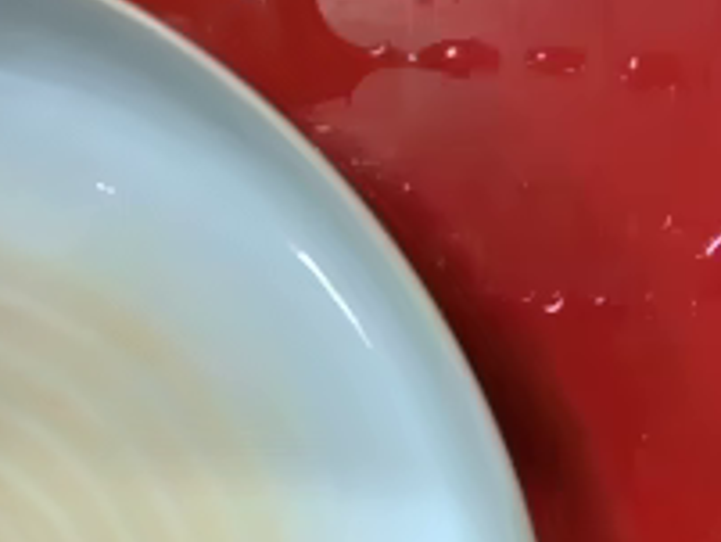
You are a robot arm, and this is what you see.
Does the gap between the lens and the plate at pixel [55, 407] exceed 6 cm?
Yes.

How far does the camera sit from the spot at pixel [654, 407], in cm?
13.9 cm.

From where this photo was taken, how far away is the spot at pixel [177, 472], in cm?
15.7 cm.

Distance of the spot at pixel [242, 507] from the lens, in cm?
15.5 cm.

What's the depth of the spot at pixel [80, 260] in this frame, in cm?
16.0 cm.

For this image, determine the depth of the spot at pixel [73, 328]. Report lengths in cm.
16.0 cm.

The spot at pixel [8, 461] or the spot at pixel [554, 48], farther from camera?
The spot at pixel [8, 461].

